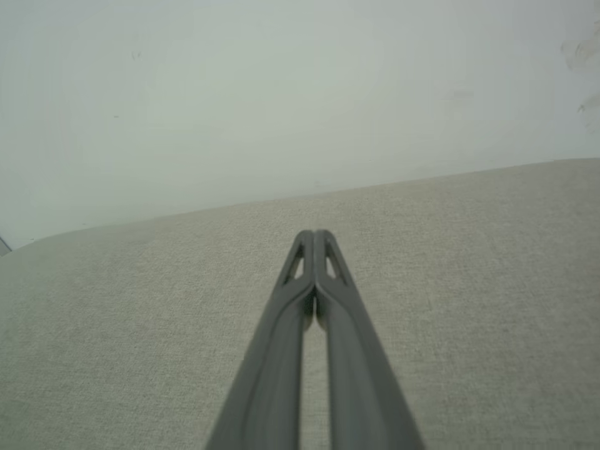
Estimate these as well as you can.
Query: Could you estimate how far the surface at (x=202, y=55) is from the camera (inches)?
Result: Somewhere near 20.6 in.
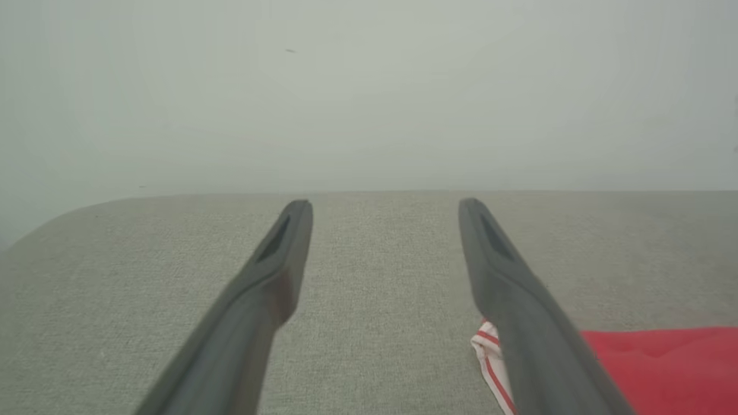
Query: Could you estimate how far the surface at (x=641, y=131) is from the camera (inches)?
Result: Somewhere near 24.5 in.
